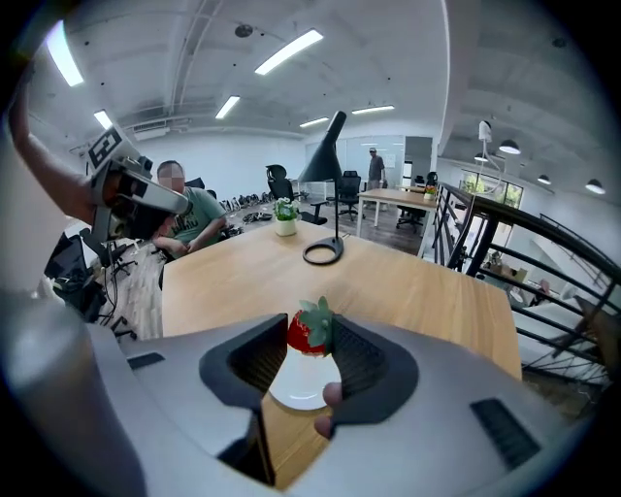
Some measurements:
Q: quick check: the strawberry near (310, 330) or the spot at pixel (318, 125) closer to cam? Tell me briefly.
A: The strawberry near (310, 330) is nearer the lens.
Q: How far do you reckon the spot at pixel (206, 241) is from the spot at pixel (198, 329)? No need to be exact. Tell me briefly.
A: About 0.9 meters, straight-line.
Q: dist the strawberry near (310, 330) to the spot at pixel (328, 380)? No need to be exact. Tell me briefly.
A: Somewhere around 0.2 meters.
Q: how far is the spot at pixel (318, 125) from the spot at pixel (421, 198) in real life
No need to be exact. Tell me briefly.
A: Straight line: 5.5 meters.
